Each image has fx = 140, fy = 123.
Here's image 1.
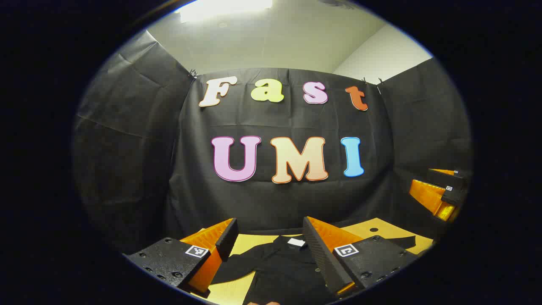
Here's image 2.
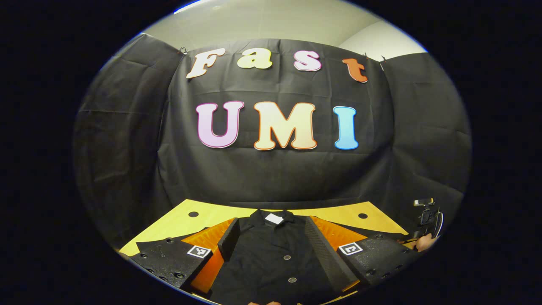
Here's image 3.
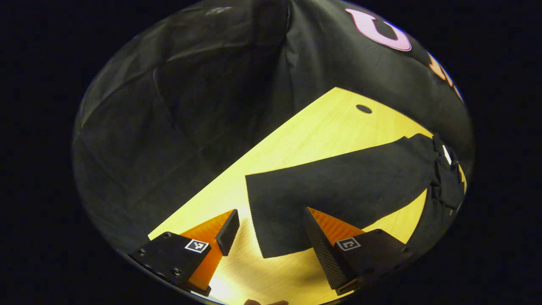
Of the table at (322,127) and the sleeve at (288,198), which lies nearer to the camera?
the sleeve

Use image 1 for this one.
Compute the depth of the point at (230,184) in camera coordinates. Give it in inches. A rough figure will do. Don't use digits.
thirty-one inches

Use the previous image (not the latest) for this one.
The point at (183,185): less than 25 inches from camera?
nope

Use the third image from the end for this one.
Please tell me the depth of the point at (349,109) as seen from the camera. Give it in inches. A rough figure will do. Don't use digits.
thirty-six inches

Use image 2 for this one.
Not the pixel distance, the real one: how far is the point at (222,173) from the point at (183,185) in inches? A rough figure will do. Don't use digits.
fifteen inches

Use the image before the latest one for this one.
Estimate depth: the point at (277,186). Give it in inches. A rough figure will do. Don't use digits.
thirty-one inches

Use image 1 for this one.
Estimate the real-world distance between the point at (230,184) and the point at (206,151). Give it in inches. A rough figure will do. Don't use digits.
twelve inches

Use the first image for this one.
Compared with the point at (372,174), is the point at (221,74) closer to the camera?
nope

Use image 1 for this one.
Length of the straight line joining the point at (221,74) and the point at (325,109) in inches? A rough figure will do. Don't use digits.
thirty-seven inches

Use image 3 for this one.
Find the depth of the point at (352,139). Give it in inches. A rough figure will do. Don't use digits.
nine inches

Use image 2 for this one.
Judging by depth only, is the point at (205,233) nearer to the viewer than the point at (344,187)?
yep

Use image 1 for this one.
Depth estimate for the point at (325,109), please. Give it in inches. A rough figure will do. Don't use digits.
thirty-six inches

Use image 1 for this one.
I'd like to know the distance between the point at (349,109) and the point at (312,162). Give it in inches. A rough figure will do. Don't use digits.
twenty-five inches

